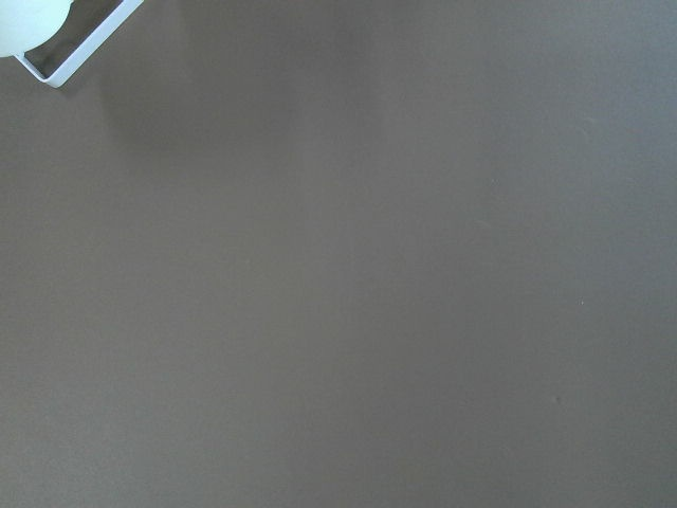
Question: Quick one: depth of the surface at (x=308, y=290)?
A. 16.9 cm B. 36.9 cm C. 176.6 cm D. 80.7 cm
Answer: B. 36.9 cm

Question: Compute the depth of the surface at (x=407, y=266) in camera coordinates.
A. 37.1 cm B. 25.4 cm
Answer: A. 37.1 cm

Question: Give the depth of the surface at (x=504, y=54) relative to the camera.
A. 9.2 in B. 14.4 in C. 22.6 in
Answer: B. 14.4 in

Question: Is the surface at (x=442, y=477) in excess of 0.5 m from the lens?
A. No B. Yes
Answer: A. No

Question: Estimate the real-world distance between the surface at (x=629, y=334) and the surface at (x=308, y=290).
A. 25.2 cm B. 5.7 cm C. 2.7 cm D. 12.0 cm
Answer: A. 25.2 cm

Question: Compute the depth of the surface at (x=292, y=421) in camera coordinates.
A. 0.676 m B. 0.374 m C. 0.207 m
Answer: B. 0.374 m

